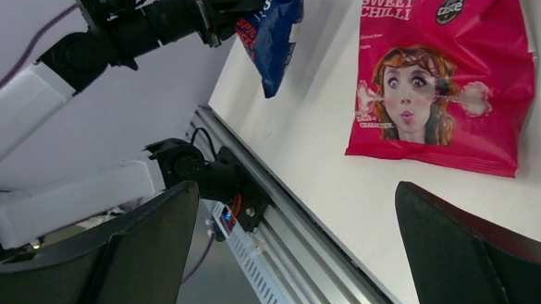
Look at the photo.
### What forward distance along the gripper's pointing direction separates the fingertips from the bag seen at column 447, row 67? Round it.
Approximately 17 cm.

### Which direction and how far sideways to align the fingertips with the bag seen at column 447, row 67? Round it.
Approximately 13 cm right.

